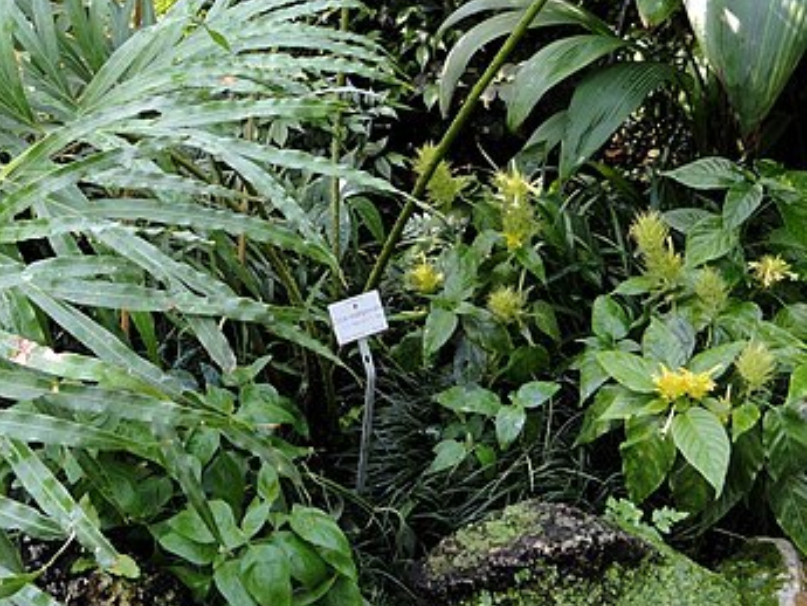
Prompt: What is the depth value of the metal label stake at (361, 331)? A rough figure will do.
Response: ~9ft

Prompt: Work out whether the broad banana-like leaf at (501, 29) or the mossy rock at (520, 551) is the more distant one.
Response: the broad banana-like leaf

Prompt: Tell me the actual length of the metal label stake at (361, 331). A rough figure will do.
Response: ~1ft

